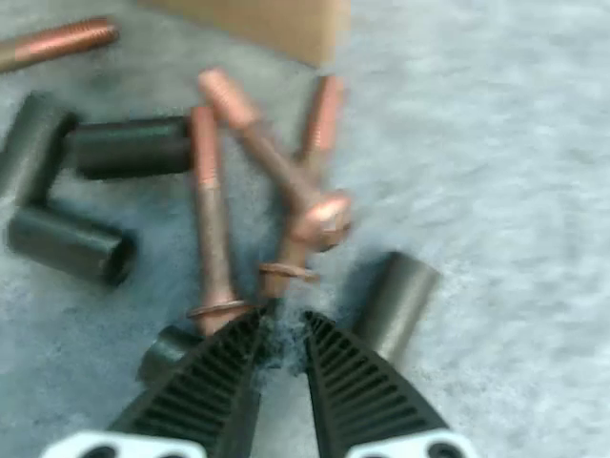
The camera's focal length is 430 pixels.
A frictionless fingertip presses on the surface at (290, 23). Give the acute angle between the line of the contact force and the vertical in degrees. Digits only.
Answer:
89
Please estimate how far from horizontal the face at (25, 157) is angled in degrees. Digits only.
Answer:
25
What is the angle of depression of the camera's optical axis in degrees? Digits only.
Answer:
81
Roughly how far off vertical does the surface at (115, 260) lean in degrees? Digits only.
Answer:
1
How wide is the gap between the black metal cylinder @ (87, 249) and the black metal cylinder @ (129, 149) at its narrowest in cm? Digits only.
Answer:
1.2
